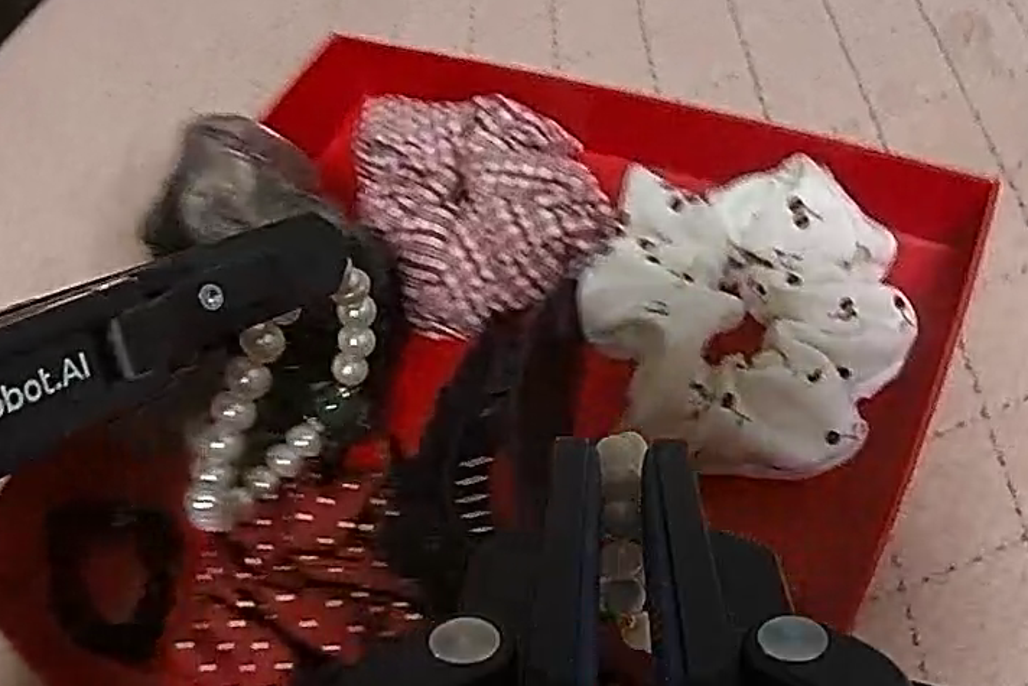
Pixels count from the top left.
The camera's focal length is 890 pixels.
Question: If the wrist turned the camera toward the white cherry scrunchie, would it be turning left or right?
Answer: Right

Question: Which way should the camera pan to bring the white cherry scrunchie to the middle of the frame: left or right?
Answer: Right

